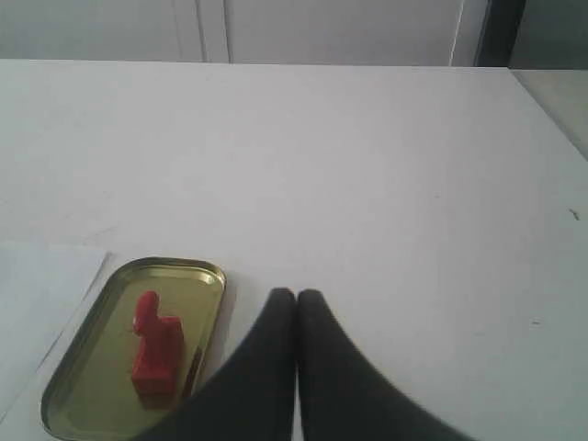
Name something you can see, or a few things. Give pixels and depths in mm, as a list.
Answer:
- red stamp [155,344]: 278 mm
- white paper [42,294]: 337 mm
- open gold tin [197,275]: 349 mm

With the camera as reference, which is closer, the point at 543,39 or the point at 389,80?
the point at 389,80

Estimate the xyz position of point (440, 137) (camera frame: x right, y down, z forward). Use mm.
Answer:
(169, -71, 519)

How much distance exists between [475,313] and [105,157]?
38.7cm

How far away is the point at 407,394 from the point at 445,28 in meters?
0.900

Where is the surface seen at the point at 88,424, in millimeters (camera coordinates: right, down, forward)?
(-116, 127, 259)

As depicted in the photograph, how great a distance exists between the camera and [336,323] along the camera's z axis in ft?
0.288

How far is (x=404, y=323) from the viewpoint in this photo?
0.314 meters

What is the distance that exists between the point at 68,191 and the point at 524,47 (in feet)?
2.702

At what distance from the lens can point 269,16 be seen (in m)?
0.863

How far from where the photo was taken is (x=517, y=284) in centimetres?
34.3

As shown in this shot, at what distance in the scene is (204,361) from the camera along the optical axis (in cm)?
29.0

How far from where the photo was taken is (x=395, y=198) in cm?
42.7

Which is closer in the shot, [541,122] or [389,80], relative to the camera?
[541,122]

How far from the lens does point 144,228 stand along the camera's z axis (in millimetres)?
394

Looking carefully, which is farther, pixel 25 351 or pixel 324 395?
pixel 25 351

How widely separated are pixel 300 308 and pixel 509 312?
274 mm

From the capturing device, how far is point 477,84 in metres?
0.638
